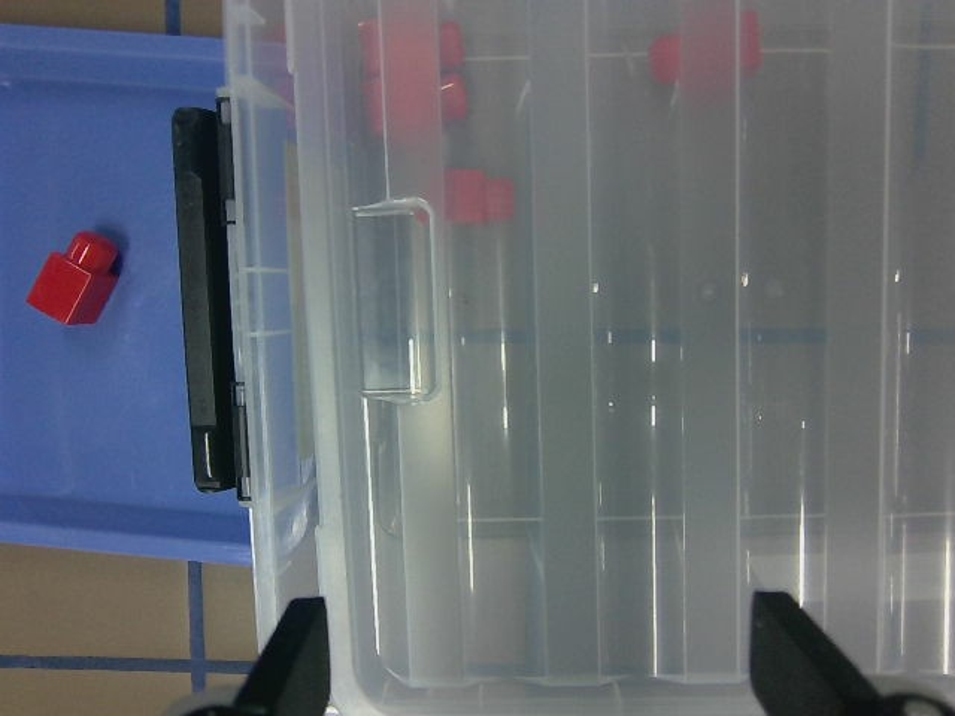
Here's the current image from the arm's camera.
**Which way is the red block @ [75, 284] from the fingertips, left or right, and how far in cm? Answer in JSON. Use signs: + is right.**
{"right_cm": -26.6}

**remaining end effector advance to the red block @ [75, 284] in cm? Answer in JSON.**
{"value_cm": 27.9}

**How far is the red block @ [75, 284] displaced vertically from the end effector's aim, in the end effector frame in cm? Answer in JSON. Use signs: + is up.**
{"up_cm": 7.6}

